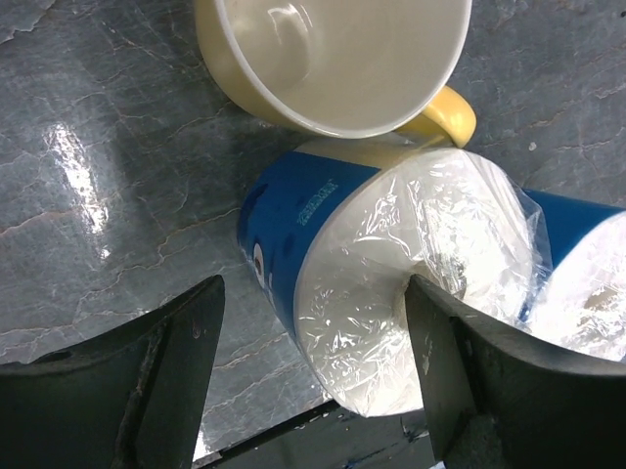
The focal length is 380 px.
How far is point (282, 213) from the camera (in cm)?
15.7
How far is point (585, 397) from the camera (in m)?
0.049
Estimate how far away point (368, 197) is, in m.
0.127
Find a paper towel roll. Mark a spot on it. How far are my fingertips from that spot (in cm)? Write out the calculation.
Where the fingertips would meet: pixel (314, 283), depth: about 14.9 cm
Paper towel roll: pixel (442, 217), depth: about 13.7 cm
Ahead = object depth - fingertip depth = 13.7 - 14.9 = -1.2 cm
Right of the fingertips: about 4.6 cm
Down from the fingertips: about -2.5 cm
Distance = sqrt(ahead^2 + right^2 + down^2) = sqrt((-1.2)^2 + 4.6^2 + (-2.5)^2) = 5.4 cm
